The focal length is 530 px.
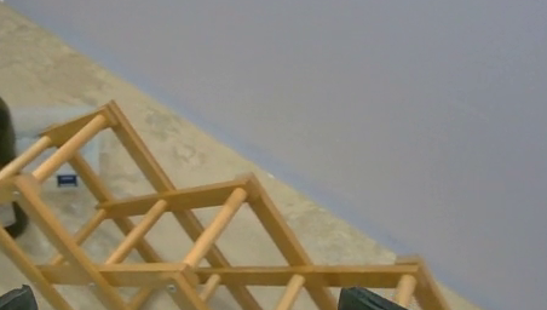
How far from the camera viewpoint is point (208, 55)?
76.0 centimetres

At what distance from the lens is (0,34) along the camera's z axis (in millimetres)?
895

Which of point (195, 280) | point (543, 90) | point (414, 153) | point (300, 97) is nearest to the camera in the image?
point (195, 280)

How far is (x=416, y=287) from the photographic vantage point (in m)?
0.436

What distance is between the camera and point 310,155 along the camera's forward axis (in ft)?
2.465

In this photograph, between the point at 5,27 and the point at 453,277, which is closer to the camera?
the point at 453,277

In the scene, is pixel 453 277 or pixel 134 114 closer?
pixel 453 277

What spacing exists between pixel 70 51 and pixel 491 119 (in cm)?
68.5

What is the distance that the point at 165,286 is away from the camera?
0.383 meters

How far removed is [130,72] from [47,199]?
0.288 metres

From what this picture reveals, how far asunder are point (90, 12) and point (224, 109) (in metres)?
0.296

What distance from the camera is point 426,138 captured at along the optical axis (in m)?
0.642

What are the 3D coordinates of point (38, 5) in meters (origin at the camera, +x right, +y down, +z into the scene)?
(-0.435, -0.278, 0.923)

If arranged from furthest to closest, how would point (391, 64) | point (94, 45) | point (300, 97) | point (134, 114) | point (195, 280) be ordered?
1. point (94, 45)
2. point (134, 114)
3. point (300, 97)
4. point (391, 64)
5. point (195, 280)

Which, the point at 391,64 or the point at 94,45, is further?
the point at 94,45

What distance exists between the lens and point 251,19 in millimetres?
689

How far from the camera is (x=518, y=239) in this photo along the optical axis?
0.644m

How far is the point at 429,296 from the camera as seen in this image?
443 mm

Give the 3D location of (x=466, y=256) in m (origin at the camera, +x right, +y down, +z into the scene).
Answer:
(0.238, 0.127, 0.695)

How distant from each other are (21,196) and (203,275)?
0.227 m

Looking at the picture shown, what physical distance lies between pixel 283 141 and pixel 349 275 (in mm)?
331

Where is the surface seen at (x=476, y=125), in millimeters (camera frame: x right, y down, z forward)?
(214, -31, 602)

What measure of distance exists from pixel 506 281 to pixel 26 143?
646 millimetres
